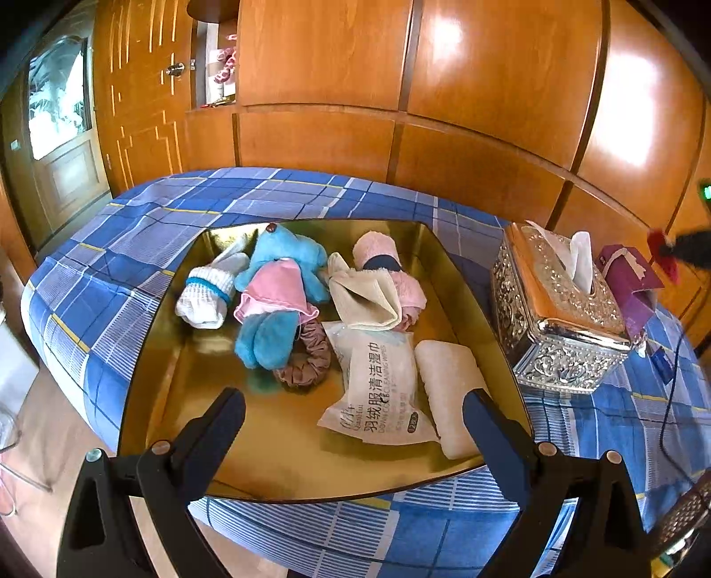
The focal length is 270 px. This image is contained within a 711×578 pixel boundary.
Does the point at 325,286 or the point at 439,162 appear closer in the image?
the point at 325,286

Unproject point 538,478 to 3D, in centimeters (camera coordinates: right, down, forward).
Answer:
(5.3, 4.8, 5.3)

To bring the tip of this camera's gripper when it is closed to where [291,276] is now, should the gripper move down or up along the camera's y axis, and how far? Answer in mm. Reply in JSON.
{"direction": "up", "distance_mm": 65}

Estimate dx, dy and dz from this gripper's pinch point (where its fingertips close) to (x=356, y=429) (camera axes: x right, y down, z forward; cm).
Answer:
(0.3, 4.4, 3.9)

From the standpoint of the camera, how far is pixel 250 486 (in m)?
0.157

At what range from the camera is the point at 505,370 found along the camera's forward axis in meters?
0.178

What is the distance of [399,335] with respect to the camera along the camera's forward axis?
223 millimetres

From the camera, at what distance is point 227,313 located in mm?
255

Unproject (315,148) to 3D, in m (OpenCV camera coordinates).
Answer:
(-0.083, -0.357, 0.523)

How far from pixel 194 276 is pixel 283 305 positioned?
99 mm

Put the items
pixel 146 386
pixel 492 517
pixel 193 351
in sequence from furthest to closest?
pixel 193 351
pixel 146 386
pixel 492 517

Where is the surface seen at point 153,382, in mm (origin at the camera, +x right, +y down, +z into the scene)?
(-164, 59, 174)

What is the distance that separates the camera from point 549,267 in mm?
195

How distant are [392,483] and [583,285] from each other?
0.740ft

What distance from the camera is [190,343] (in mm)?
231

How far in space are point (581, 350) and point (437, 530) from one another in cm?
17.5

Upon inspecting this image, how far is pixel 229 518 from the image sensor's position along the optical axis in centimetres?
14.4

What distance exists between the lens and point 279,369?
0.682 ft

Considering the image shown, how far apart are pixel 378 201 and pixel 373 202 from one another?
0.039 feet

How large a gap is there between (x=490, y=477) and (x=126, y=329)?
15.06 inches

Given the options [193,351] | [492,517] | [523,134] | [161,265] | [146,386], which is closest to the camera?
[492,517]

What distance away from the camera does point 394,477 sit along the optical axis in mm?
170

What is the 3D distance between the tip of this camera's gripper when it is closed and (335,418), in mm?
58

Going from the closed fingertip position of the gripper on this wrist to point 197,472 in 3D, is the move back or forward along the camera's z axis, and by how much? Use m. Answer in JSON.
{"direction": "back", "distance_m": 0.067}

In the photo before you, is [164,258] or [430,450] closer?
[430,450]

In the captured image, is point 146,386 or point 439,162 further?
point 439,162

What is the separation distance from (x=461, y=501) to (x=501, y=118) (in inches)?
23.10
